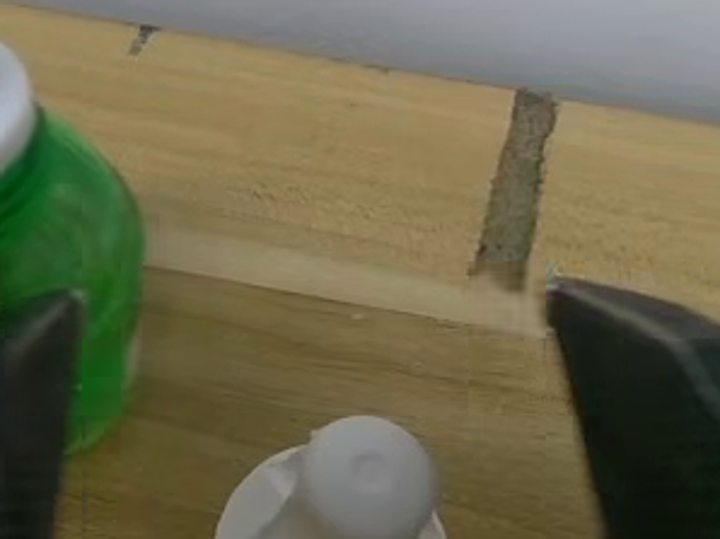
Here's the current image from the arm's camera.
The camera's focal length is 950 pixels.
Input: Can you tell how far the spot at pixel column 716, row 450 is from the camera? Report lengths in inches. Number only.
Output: 3.0
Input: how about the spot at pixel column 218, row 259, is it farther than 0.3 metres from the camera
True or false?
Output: False
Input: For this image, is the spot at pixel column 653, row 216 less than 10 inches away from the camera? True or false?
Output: True
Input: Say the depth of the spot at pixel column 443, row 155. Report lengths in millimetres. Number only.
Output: 176
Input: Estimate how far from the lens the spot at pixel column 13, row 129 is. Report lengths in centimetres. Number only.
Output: 9.1
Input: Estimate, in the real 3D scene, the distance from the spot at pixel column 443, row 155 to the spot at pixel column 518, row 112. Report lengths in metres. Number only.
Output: 0.021
